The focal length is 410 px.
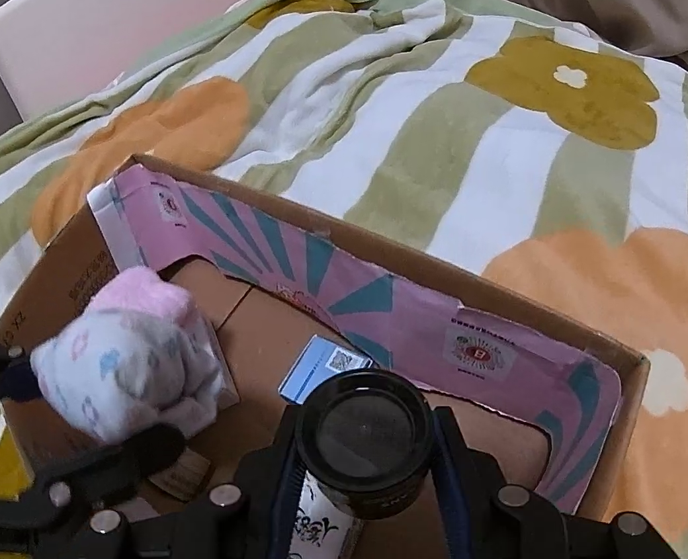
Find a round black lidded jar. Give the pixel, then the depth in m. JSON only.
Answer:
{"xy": [368, 434], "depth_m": 0.096}

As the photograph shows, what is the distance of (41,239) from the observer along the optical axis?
0.339 meters

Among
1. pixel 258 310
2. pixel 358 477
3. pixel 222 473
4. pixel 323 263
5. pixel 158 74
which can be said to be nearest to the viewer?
pixel 358 477

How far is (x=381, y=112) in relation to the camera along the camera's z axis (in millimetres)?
390

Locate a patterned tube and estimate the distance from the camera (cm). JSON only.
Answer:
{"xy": [315, 534], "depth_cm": 16.0}

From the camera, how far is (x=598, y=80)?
15.94 inches

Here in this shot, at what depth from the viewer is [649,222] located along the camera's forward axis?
0.257 meters

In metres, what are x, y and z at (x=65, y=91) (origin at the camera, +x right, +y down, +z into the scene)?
(-0.511, -0.357, 0.561)

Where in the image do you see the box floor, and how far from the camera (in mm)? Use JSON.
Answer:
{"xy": [272, 348], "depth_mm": 254}

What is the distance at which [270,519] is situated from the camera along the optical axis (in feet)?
0.224

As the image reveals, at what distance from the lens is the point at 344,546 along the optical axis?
6.23 inches

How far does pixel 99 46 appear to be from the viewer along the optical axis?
57.1cm

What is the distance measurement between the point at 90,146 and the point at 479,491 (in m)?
0.537

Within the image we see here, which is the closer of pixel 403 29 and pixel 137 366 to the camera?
pixel 137 366

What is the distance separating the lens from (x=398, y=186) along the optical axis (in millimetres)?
330

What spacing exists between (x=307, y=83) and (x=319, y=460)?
0.418 meters

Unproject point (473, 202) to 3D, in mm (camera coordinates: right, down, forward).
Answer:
(102, -62, 307)

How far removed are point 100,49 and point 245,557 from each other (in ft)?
2.747

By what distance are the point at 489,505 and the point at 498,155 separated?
31.3 cm

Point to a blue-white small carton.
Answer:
(322, 368)

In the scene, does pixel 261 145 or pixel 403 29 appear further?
pixel 403 29
